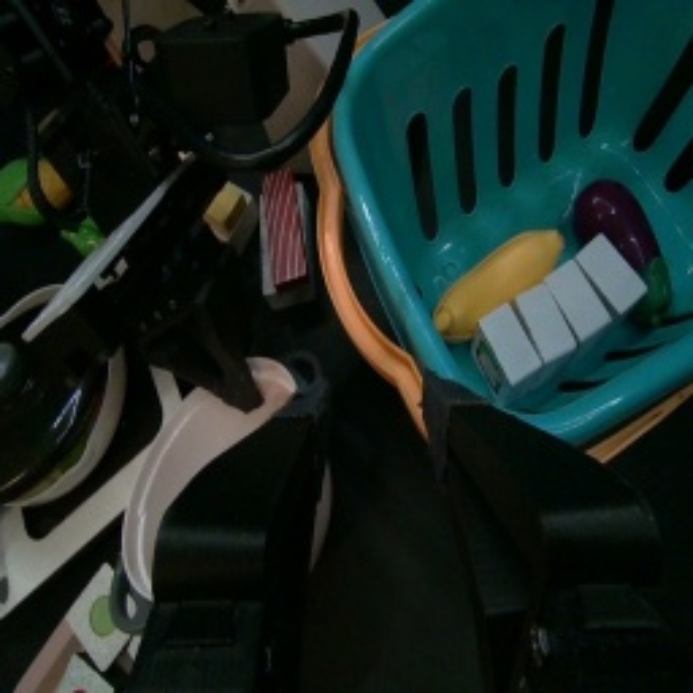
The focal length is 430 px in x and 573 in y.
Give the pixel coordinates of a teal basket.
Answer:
(475, 150)

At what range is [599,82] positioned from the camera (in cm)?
28.7

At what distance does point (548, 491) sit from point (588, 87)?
291 mm

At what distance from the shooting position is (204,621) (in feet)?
0.23

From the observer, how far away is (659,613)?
68 millimetres

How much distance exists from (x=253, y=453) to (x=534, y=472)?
0.06 m

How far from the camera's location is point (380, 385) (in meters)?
0.30

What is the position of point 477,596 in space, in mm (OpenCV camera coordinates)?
(32, 46, 104)

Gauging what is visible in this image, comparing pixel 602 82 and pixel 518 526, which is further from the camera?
pixel 602 82

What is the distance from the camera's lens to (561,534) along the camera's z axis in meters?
0.07

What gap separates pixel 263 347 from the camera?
12.94 inches

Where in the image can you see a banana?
(502, 280)

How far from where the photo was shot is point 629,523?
71mm

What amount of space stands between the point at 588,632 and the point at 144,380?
0.33 metres

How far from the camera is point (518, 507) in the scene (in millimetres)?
79

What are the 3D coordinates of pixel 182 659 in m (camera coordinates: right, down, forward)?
(-0.026, 0.037, 0.067)

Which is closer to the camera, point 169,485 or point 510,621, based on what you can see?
point 510,621

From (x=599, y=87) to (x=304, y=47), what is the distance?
0.20 metres

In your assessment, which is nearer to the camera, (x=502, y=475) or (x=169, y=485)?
(x=502, y=475)
